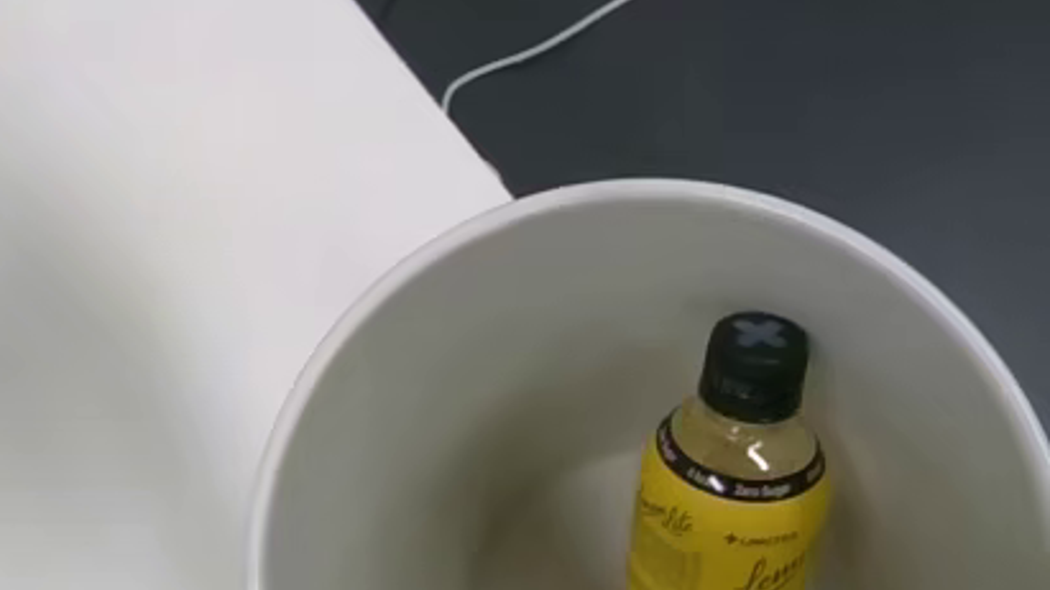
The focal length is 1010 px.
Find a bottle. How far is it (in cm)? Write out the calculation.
Pixel: (729, 517)
Opposite edges: (632, 542), (807, 569)
Size in the image = sqrt((807 - 632)**2 + (569 - 542)**2) = 177 px
True size ~ 5.5 cm
Distance from the camera = focal length * true size / size in the image = 1010 * 5.5 / 177 = 31.4 cm
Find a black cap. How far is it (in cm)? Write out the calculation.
Pixel: (744, 369)
Opposite edges: (746, 419), (764, 313)
Size in the image = sqrt((764 - 746)**2 + (419 - 313)**2) = 108 px
True size ~ 3.4 cm
Distance from the camera = focal length * true size / size in the image = 1010 * 3.4 / 108 = 31.8 cm
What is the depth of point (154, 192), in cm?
60.5
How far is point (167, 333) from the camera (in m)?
0.57
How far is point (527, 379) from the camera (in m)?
0.38
